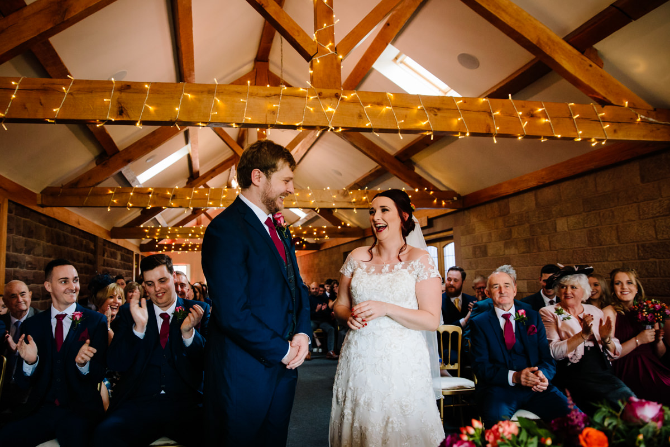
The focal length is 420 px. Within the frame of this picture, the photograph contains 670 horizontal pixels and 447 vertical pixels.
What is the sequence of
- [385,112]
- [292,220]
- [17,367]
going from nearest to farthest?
[17,367] < [385,112] < [292,220]

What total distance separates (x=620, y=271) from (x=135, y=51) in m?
5.13

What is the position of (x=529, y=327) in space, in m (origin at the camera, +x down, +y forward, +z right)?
(0.66, 2.66, 1.24)

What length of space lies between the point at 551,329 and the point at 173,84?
3.29 m

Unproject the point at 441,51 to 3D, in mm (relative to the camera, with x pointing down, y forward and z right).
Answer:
(-2083, 5051, 1286)

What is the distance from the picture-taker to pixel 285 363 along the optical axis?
150 cm

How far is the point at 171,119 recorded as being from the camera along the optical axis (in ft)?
10.1

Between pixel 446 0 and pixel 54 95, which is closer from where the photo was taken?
pixel 54 95

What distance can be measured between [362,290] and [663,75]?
3543 mm

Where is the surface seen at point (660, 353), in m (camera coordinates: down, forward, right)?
(0.91, 2.92, 2.27)

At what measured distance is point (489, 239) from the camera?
6617 mm

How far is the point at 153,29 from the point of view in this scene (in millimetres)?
4539

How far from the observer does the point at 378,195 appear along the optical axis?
7.19 ft

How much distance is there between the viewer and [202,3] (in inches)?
188

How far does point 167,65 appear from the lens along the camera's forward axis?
5301 mm

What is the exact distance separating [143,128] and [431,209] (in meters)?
5.23

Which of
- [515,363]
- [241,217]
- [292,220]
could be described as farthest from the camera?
[292,220]

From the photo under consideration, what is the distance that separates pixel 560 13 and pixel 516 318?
2893 mm

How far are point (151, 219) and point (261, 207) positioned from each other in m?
11.3

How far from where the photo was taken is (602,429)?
0.85 metres

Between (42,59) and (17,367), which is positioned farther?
(42,59)

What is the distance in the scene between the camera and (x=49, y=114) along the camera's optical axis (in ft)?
9.69

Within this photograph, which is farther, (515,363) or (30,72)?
(30,72)
